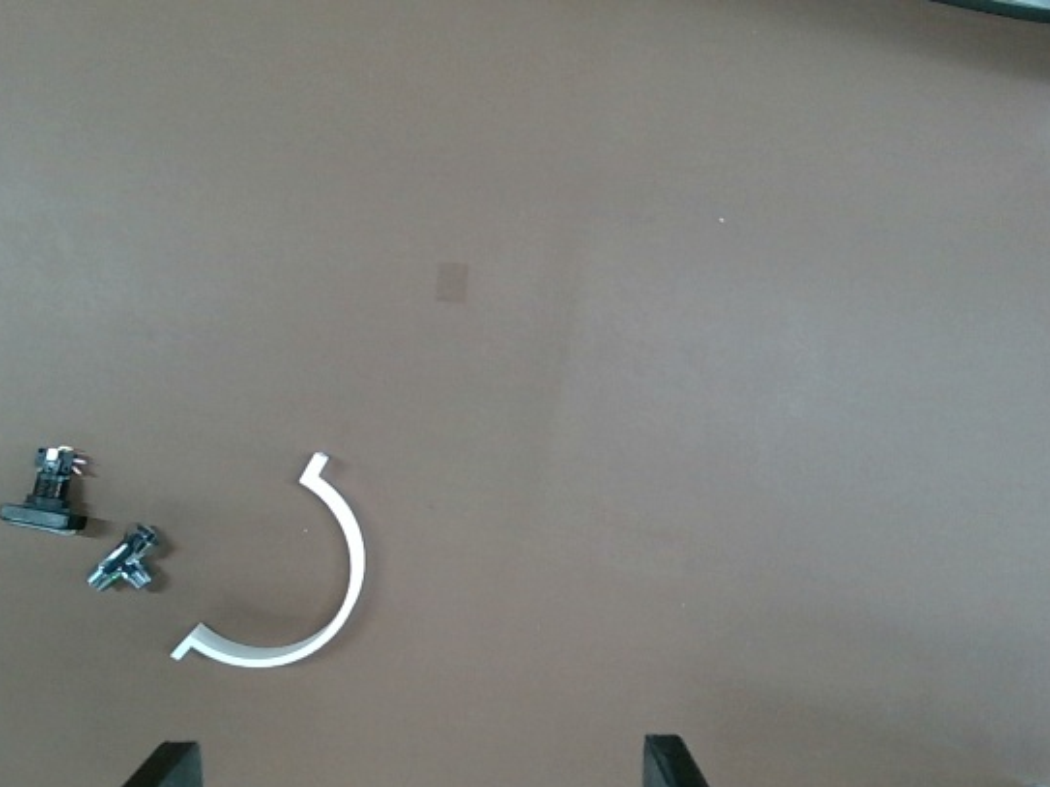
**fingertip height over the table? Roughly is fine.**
43 cm

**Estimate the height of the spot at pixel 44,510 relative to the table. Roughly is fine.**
2 cm

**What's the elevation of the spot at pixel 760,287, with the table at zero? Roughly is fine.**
0 cm

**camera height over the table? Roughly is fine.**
58 cm

